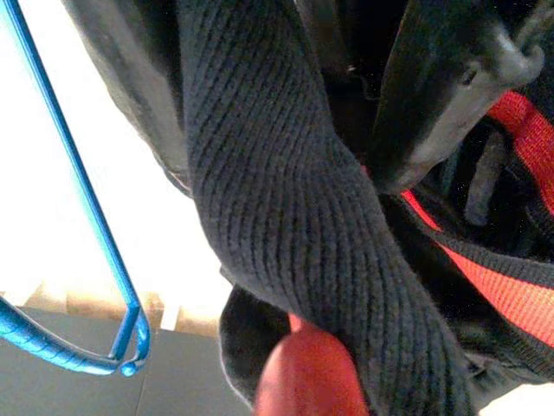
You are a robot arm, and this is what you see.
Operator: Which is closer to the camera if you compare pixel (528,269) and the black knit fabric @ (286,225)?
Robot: black knit fabric @ (286,225)
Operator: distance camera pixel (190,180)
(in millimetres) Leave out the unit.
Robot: 58
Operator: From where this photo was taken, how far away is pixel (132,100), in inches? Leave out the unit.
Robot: 2.4
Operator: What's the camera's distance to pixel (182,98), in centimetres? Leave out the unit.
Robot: 6.3
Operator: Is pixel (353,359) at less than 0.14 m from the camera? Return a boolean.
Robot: true
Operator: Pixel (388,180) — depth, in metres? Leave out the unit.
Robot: 0.083
